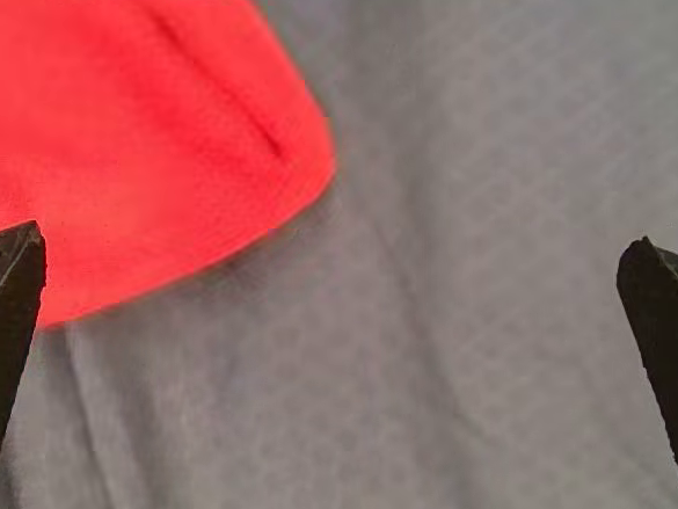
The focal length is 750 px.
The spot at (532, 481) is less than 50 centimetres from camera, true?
Yes
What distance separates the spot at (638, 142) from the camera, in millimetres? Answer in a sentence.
The spot at (638, 142) lies at roughly 205 millimetres from the camera.
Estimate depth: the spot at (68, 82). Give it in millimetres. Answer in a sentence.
From the viewpoint of this photo, the spot at (68, 82) is 177 millimetres away.
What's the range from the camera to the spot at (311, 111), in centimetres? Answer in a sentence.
The spot at (311, 111) appears at a camera distance of 18.8 centimetres.
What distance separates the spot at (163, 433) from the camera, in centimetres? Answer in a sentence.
The spot at (163, 433) is at a depth of 19.4 centimetres.
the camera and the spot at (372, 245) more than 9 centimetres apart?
Yes
